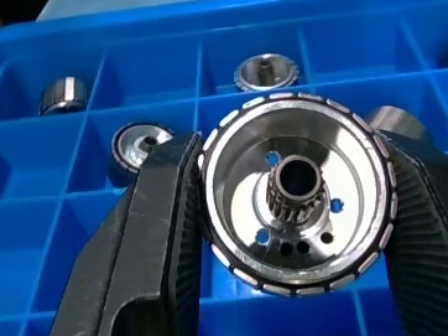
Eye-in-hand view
the shiny toothed roller how wide
(Unit: inches) Return JSON.
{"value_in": 1.3}

